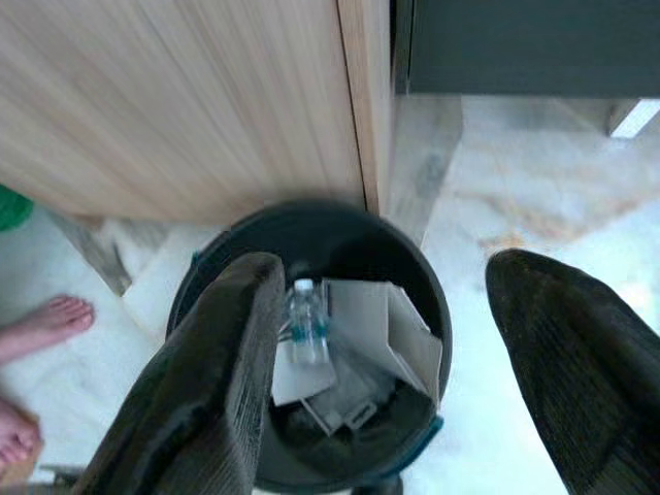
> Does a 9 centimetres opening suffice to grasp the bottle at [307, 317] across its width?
Yep.
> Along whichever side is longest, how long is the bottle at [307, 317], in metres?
About 0.126 metres.
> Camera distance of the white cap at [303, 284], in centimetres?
About 63.2 centimetres.
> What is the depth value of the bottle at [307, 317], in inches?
About 24.4 inches.
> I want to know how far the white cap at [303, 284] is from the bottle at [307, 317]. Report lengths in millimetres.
About 50 millimetres.
